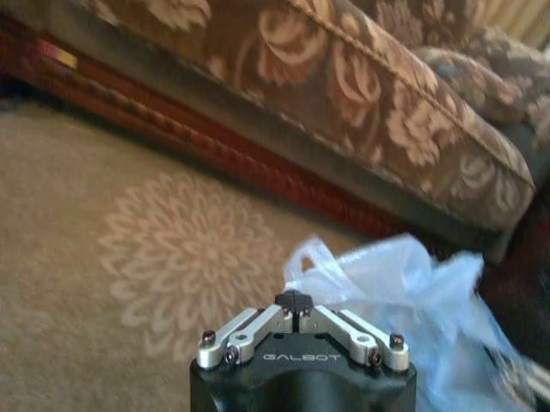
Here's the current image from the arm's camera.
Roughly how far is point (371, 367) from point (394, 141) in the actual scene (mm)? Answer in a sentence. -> That's roughly 629 mm.
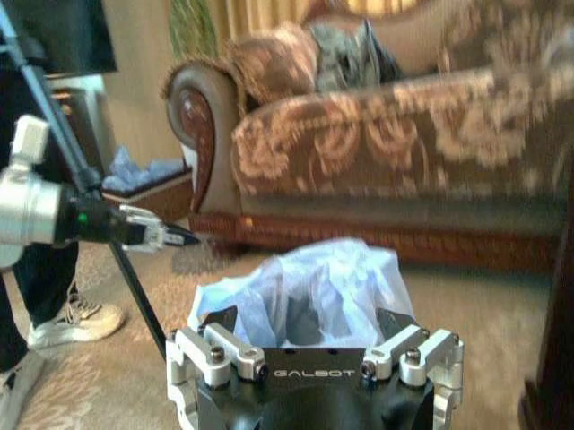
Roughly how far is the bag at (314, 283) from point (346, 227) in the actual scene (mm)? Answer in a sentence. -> That's roughly 518 mm.
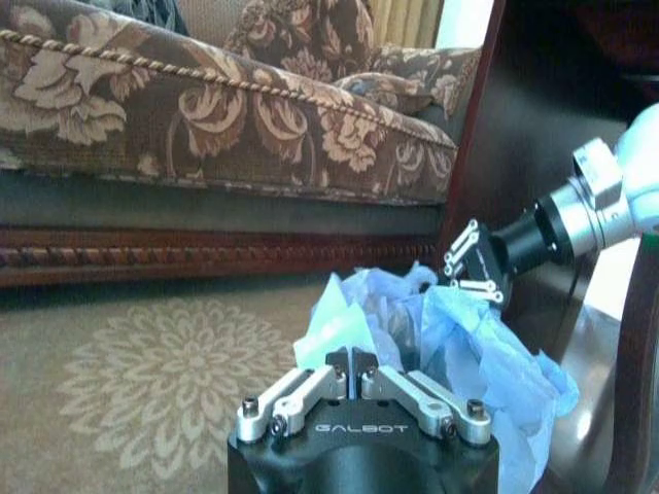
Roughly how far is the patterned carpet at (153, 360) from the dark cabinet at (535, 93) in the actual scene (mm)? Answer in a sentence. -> That's roughly 962 mm.
